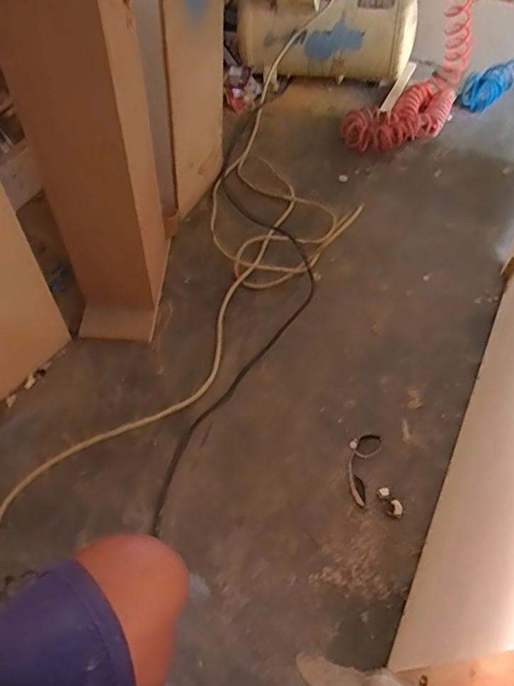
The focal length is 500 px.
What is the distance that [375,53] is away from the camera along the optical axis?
1522mm

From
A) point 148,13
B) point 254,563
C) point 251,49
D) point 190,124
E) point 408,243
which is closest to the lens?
point 254,563

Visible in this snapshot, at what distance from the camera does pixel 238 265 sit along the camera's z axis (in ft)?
3.684

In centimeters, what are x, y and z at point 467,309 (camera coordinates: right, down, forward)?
(46.8, -7.4, 110.3)

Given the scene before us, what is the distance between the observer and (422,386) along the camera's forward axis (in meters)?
0.972

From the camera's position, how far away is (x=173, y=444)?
0.866 meters

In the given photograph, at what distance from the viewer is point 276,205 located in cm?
126.2

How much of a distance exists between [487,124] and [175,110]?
105.9 cm

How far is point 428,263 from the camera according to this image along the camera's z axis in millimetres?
1192

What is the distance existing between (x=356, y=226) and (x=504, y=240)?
1.219ft

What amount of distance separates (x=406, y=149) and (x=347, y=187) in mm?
248

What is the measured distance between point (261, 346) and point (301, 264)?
238 mm

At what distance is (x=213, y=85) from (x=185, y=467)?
820 millimetres

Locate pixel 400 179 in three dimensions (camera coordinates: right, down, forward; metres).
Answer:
(0.396, -0.448, 1.398)

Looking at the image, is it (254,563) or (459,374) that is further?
(459,374)

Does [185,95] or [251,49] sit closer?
[185,95]

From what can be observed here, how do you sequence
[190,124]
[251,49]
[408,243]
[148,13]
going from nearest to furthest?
[148,13] → [190,124] → [408,243] → [251,49]

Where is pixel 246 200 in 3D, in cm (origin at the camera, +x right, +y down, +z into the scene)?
(-2.5, -34.8, 125.4)

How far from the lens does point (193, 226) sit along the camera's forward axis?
1.210 m

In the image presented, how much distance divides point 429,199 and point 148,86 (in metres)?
0.787

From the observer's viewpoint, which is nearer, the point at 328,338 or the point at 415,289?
the point at 328,338

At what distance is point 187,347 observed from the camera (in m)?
1.004

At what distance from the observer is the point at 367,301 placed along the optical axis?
1.101m
